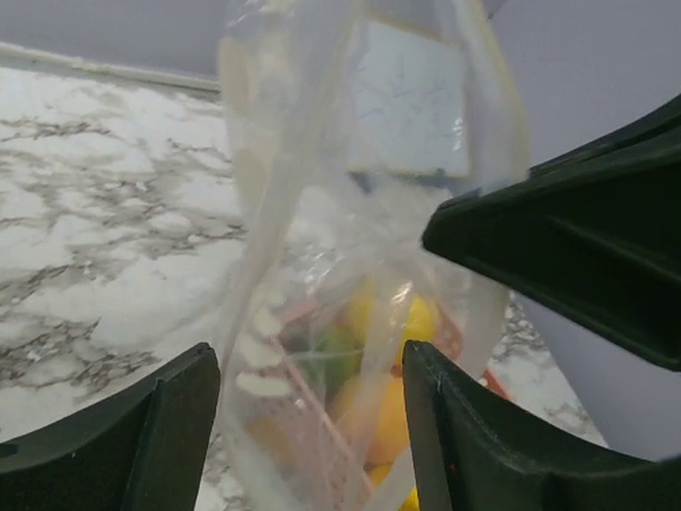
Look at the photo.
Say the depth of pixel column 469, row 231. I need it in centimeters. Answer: 16 cm
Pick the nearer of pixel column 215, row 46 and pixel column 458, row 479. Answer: pixel column 458, row 479
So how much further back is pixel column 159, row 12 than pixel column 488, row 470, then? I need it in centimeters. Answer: 52 cm
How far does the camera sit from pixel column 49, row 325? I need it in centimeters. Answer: 39 cm
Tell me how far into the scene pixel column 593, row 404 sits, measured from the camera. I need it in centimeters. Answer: 75 cm
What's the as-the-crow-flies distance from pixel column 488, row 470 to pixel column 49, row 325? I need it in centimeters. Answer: 40 cm
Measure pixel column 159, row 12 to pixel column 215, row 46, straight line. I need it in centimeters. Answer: 8 cm
